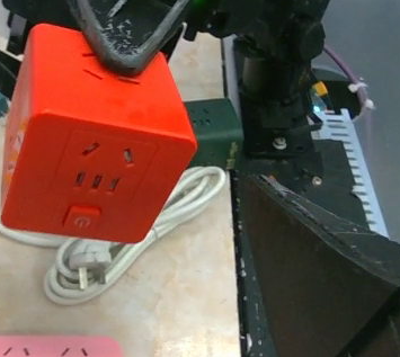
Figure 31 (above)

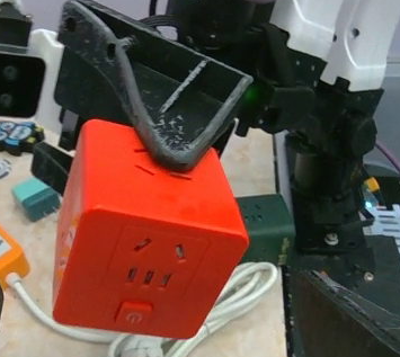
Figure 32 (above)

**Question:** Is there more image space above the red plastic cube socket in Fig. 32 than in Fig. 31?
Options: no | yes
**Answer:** yes

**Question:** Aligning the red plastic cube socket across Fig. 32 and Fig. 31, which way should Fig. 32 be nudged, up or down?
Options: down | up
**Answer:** up

